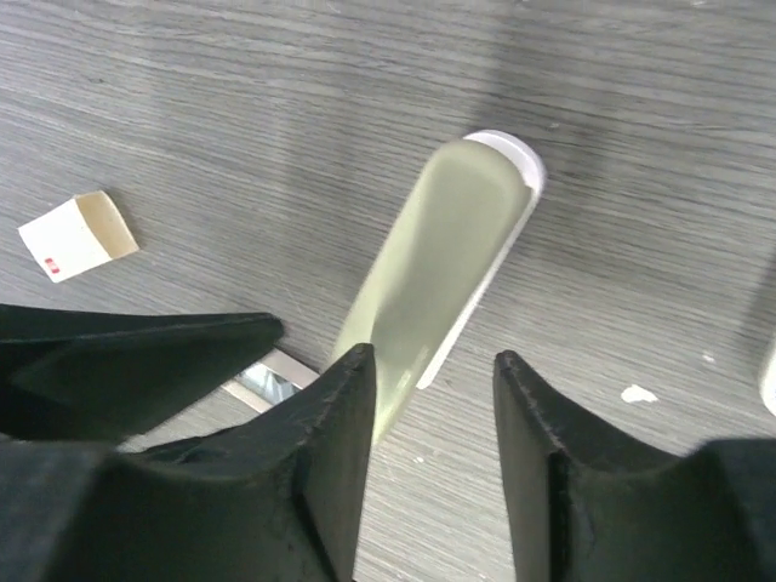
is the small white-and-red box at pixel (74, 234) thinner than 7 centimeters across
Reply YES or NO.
YES
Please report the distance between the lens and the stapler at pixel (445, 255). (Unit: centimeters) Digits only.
13.9
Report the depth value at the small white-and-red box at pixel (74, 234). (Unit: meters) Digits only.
0.238
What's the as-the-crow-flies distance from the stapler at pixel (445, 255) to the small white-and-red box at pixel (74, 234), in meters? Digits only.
0.198
